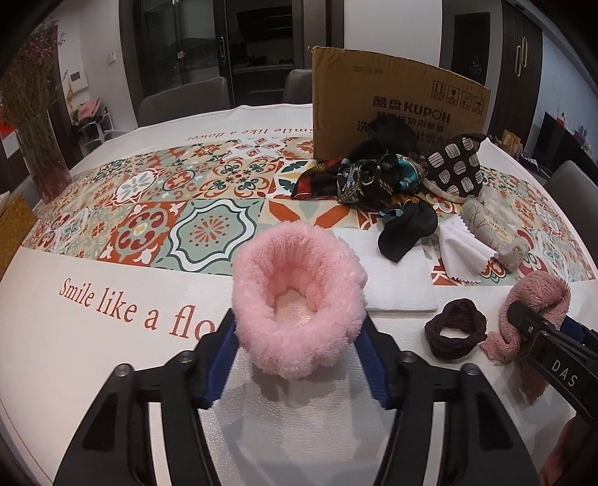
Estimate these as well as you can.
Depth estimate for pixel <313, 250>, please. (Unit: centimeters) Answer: Approximately 12.1 cm
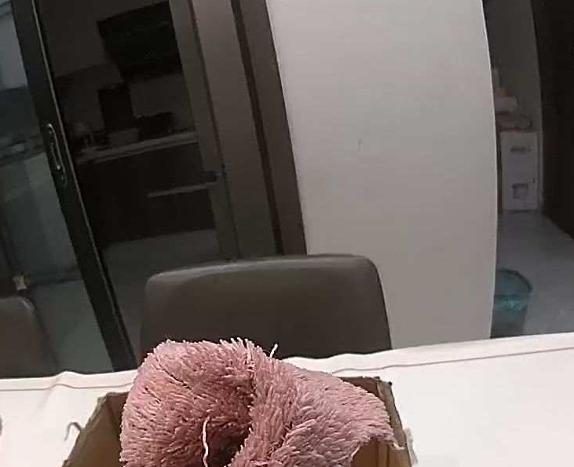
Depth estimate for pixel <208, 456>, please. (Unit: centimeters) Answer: Approximately 9.0 cm
